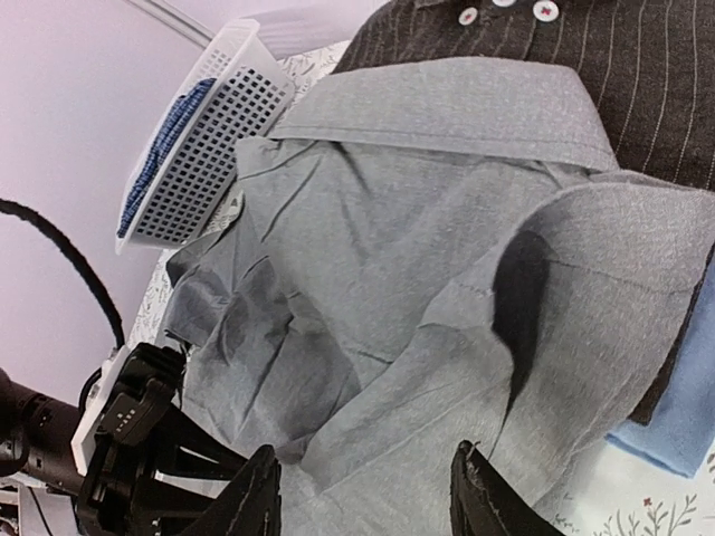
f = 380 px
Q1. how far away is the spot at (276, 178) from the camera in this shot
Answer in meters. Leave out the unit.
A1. 0.200

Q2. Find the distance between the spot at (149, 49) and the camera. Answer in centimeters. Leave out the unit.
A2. 54.1

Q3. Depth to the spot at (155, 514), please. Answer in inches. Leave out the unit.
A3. 6.0

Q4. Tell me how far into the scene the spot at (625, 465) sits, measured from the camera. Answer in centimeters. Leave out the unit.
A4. 12.6

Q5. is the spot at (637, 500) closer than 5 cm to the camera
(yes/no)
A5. no

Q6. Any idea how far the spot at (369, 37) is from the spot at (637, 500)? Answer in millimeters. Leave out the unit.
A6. 313

